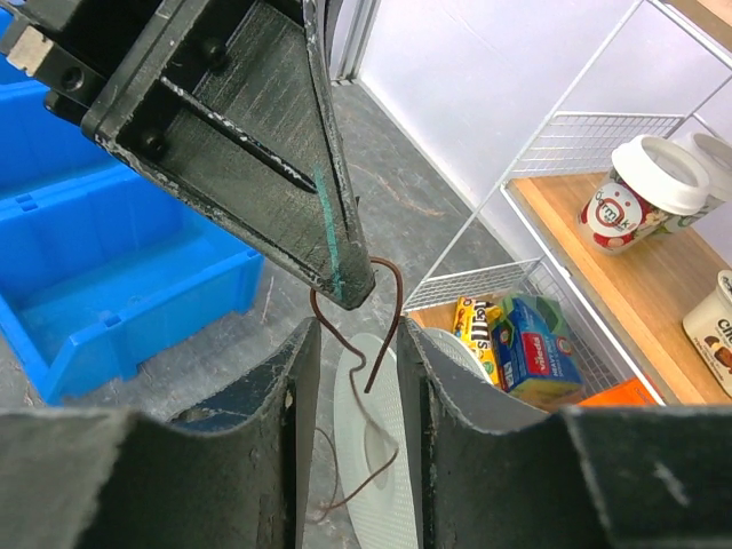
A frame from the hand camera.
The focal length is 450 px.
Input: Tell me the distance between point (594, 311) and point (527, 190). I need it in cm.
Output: 11.8 centimeters.
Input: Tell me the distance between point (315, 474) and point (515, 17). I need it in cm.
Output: 64.7 centimeters.
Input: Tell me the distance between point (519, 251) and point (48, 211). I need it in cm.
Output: 62.7 centimeters.
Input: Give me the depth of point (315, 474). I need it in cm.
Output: 43.9 centimeters.
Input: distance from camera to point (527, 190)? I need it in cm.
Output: 38.9 centimeters.
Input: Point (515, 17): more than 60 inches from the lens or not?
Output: No.
